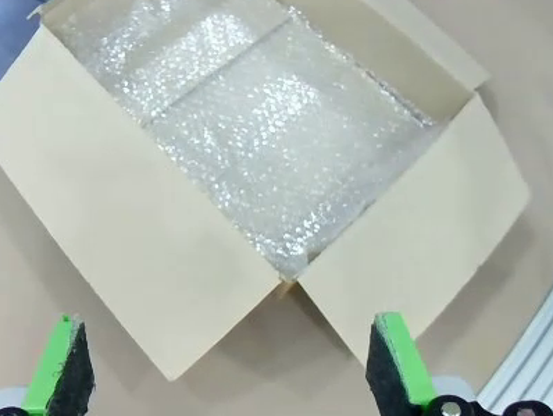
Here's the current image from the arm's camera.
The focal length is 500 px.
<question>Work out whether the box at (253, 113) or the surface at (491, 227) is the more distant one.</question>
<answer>The box at (253, 113)</answer>
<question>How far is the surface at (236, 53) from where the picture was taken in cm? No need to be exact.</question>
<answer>54 cm</answer>
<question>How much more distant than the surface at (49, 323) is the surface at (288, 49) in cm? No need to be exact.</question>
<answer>11 cm</answer>
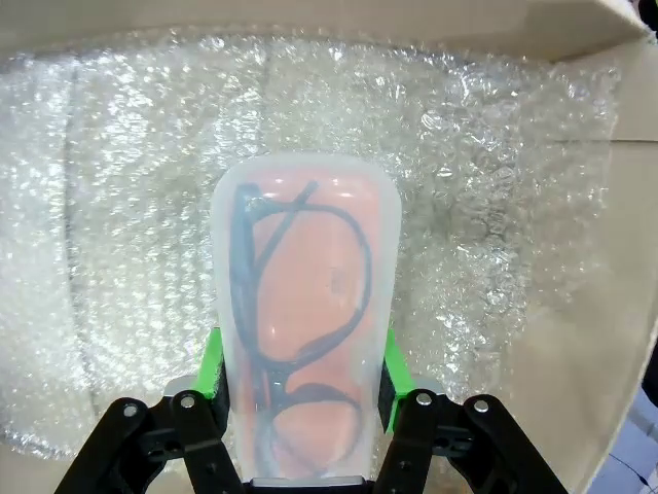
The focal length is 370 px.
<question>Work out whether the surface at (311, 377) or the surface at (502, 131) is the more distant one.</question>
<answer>The surface at (502, 131)</answer>
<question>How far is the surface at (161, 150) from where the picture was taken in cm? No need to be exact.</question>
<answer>15 cm</answer>
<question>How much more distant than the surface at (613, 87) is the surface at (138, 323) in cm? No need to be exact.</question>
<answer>6 cm</answer>
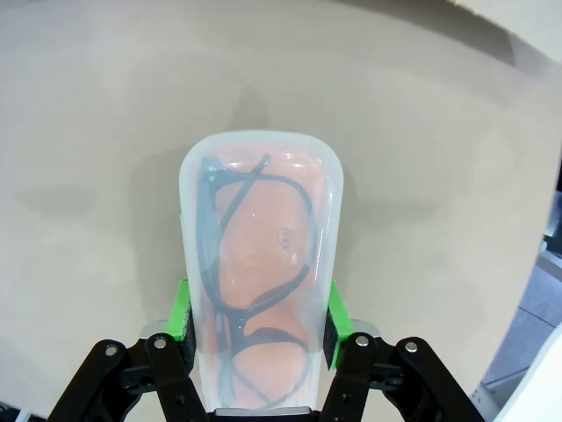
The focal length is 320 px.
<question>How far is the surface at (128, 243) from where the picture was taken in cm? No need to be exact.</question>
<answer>17 cm</answer>
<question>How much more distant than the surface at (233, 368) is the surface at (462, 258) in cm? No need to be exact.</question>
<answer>8 cm</answer>
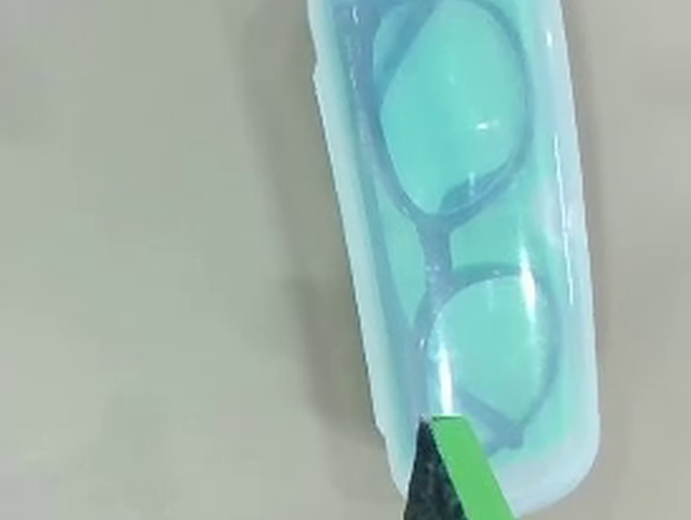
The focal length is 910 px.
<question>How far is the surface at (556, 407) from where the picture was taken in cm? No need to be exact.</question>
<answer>25 cm</answer>
